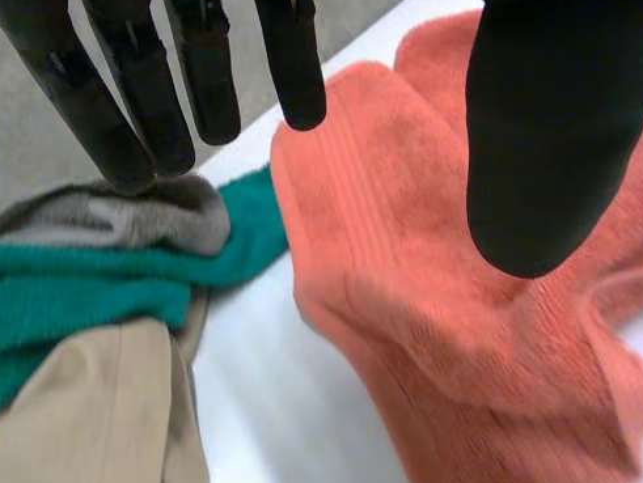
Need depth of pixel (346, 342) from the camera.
28.5 centimetres
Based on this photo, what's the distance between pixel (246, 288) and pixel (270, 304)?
3.4 centimetres
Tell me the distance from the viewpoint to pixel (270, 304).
36.0 centimetres
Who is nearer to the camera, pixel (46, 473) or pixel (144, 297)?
Pixel (46, 473)
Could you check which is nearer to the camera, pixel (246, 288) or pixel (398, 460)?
Pixel (398, 460)
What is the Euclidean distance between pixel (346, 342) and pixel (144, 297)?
13.3 centimetres
